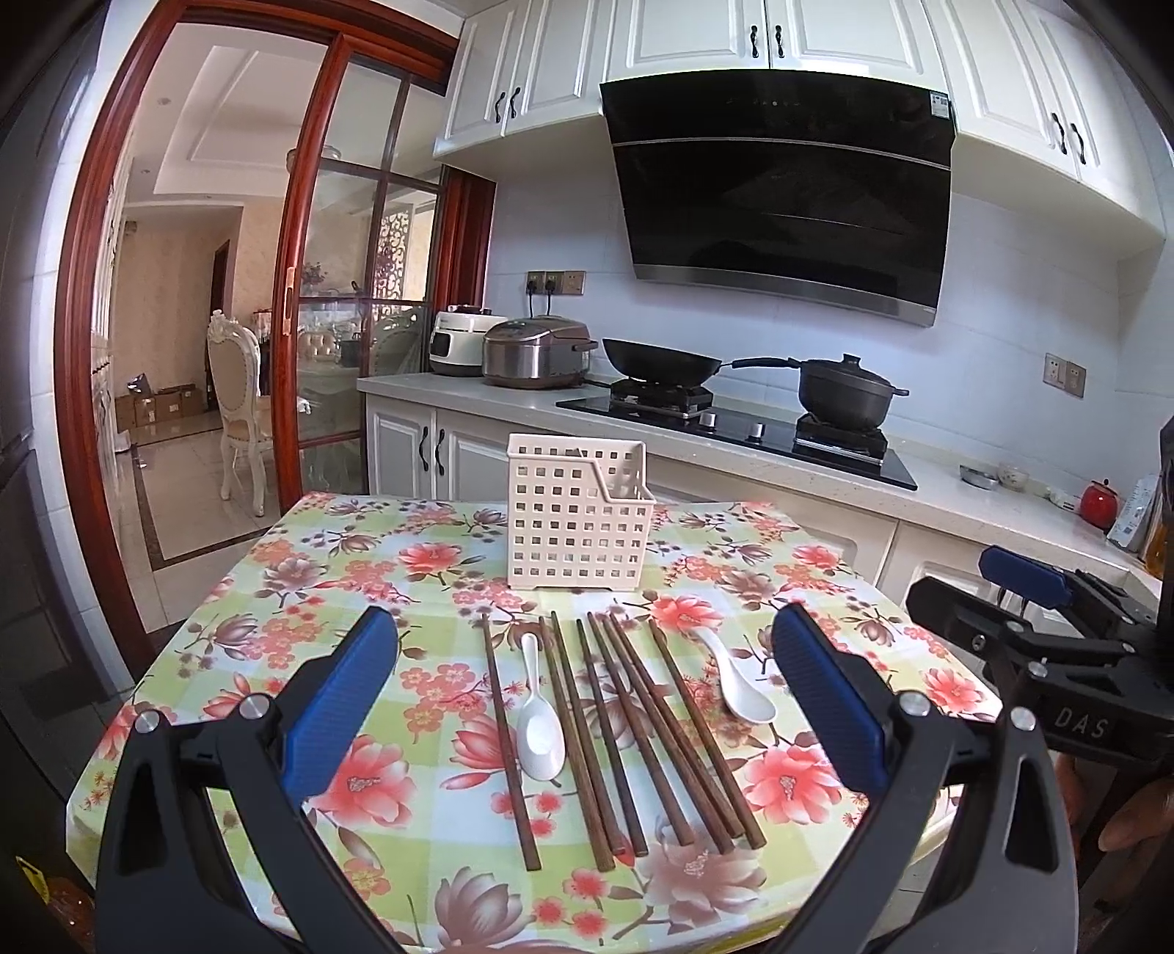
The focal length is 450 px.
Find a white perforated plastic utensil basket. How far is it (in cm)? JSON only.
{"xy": [580, 501], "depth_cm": 43.6}
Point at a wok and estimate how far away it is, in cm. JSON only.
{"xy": [646, 362], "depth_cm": 103.7}
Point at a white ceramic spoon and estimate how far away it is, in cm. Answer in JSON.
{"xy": [540, 730], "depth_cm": 26.8}
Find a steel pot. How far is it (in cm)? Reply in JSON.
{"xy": [845, 395], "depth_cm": 82.7}
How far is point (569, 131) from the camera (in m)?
1.067
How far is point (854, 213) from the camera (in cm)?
81.8
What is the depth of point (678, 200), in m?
1.051
